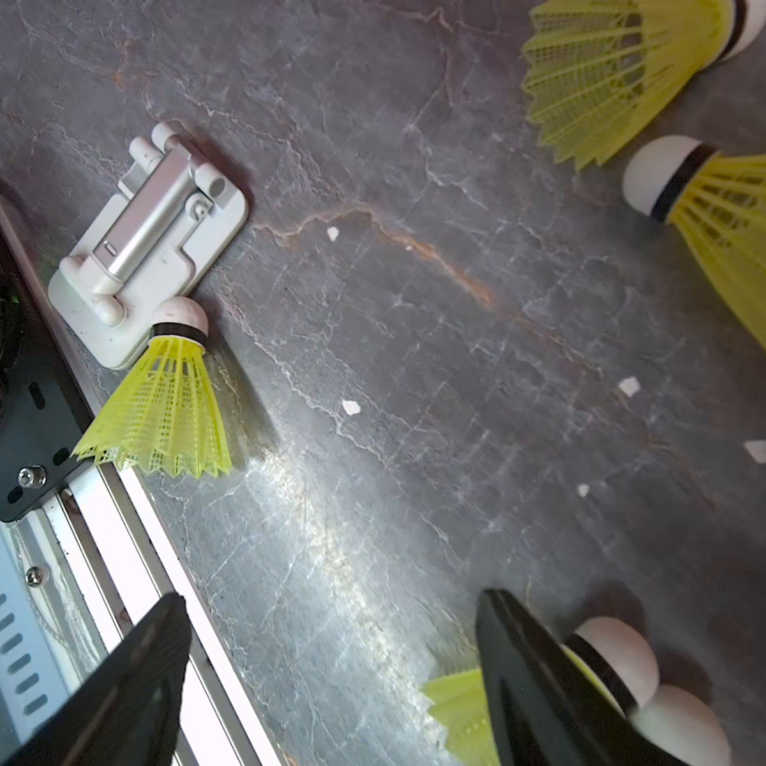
Depth-wise, along the approach, the shuttlecock near (614, 57) lies in front of the fingers by 14 centimetres.
Measured left/right from the fingertips, the shuttlecock near (614, 57) sits 11 centimetres to the right.
The gripper is lined up with the white plastic stand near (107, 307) once it moves 11 centimetres to the left and 2 centimetres up.
The gripper's vertical error to the shuttlecock near (614, 57), expressed in its own frame, is 12 centimetres up.
